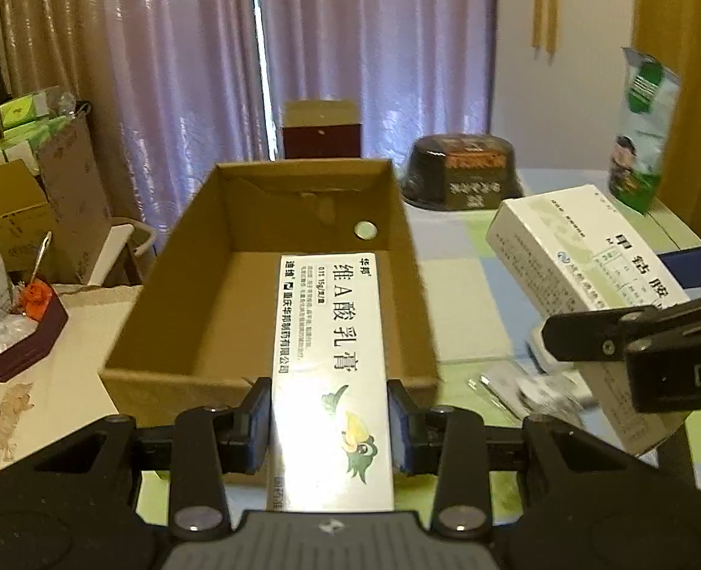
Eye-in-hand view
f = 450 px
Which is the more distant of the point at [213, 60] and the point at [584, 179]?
point at [213, 60]
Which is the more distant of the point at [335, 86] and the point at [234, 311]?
point at [335, 86]
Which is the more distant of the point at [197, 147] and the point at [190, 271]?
point at [197, 147]
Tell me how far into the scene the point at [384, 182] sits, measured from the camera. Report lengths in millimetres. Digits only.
522
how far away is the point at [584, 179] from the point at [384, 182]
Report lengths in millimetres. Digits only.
491
